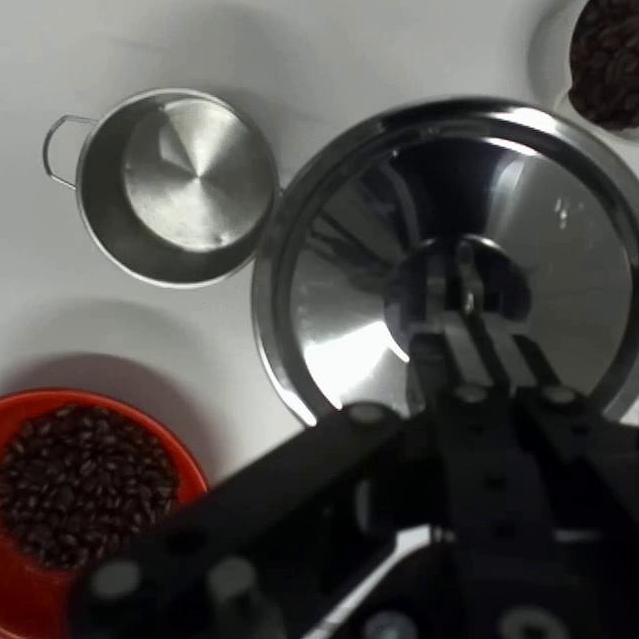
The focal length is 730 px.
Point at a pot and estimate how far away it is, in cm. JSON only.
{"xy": [196, 180], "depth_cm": 37.6}
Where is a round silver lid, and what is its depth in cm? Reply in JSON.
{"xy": [571, 239], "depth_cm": 17.9}
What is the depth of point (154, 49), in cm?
39.6
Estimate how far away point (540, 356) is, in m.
0.148
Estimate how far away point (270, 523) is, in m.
0.095
